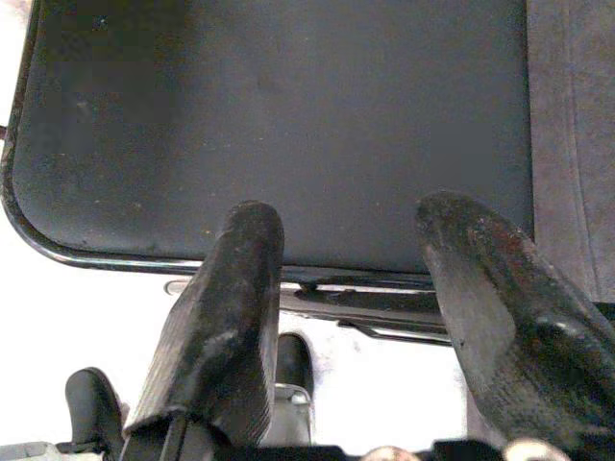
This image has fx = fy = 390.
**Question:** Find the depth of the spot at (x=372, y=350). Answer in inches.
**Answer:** 25.8 in.

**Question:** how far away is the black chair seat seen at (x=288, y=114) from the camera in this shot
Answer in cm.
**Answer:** 29.1 cm.

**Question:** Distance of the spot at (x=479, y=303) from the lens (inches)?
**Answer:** 2.8 in.

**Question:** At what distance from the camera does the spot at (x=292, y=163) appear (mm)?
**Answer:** 285 mm.

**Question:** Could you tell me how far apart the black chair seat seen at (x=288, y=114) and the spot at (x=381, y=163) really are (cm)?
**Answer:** 7.8 cm.

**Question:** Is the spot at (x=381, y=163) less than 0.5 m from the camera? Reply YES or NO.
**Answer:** YES.

